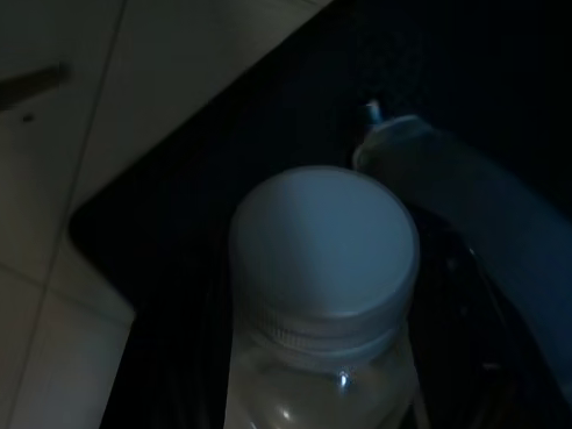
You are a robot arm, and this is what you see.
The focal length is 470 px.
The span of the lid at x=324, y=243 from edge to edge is 3.1 cm.
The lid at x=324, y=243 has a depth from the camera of 8.0 cm.
